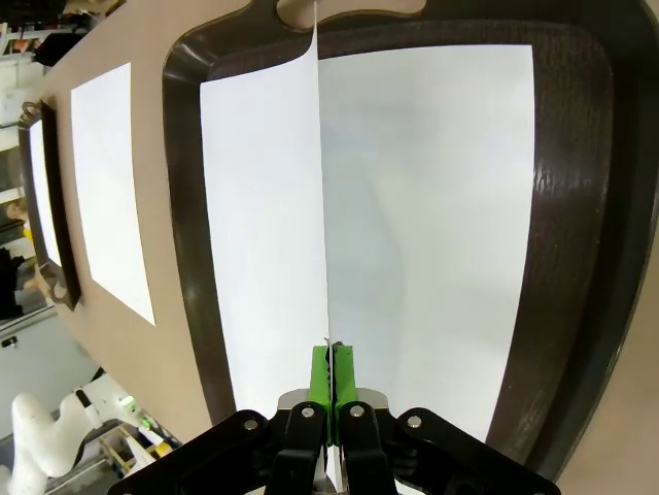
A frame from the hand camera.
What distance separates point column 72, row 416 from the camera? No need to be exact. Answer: Looks like 71 cm.
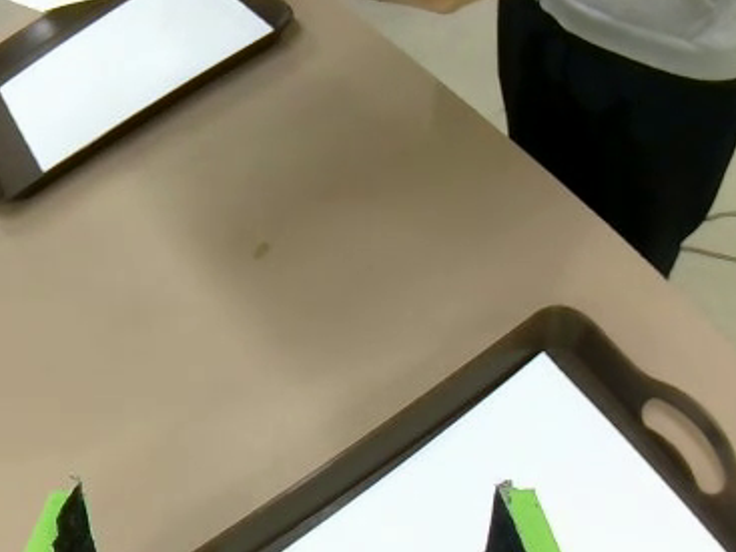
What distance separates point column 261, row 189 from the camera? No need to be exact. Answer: Looks like 66 cm.
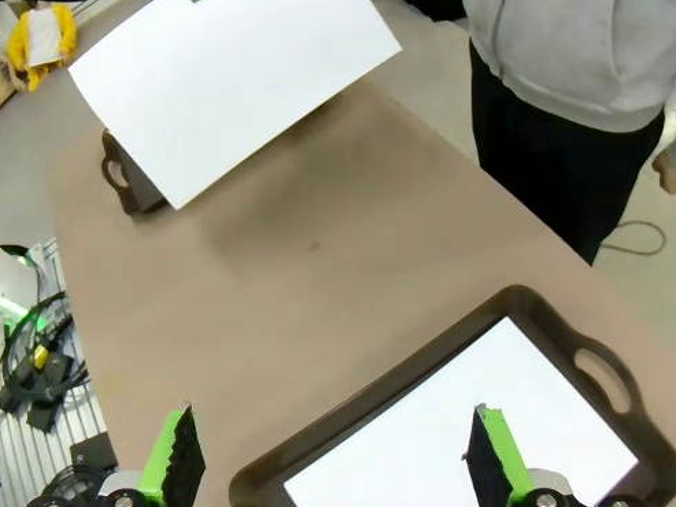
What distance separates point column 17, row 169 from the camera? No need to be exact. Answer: Looks like 265 cm.
